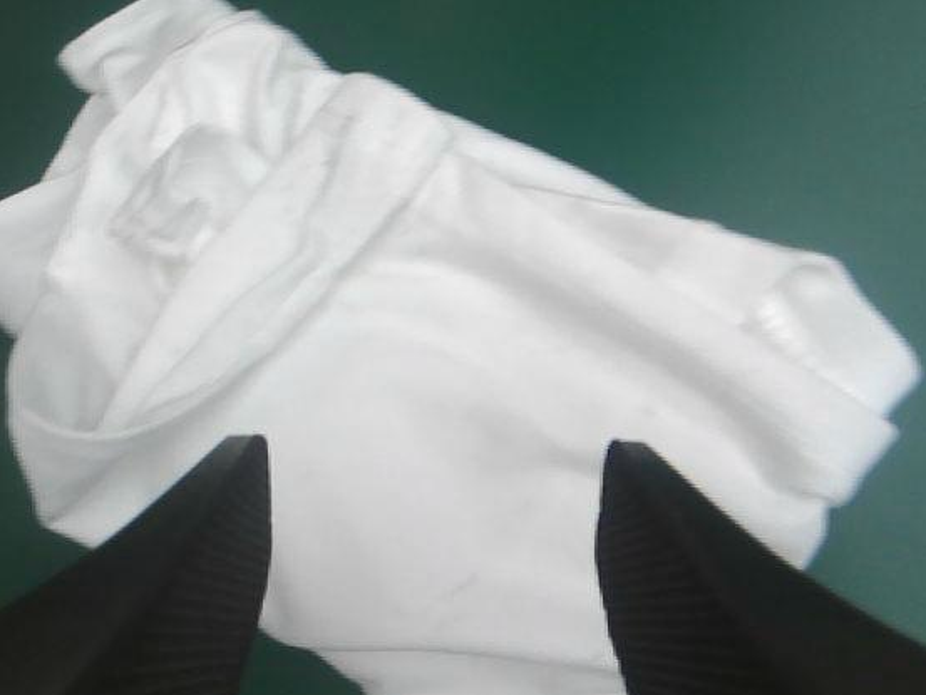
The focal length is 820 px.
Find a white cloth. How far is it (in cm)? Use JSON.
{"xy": [262, 243], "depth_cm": 27.3}
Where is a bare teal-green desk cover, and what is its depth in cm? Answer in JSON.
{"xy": [756, 74], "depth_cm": 25.5}
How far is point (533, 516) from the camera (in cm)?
24.6
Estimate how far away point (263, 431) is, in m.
0.267
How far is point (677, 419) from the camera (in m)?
0.238
